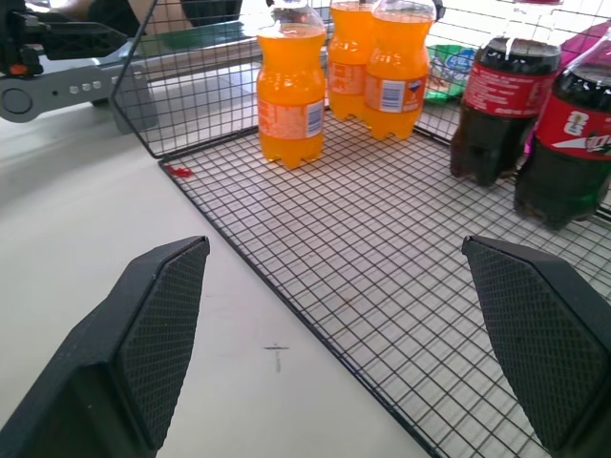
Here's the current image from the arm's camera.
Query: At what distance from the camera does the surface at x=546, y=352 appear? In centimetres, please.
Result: Close to 6.9 centimetres.
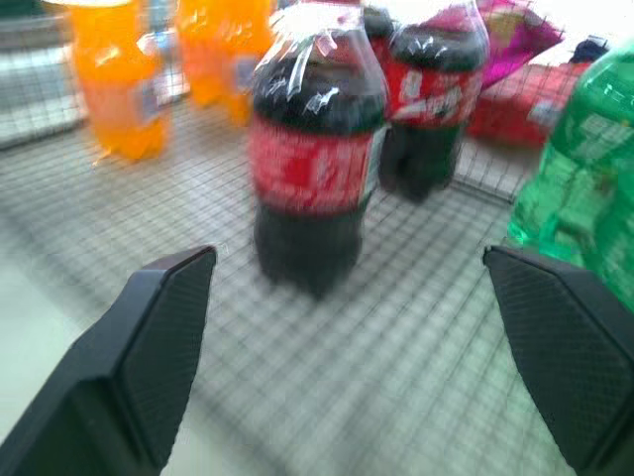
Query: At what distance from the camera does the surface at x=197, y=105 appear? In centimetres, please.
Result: Close to 41.5 centimetres.
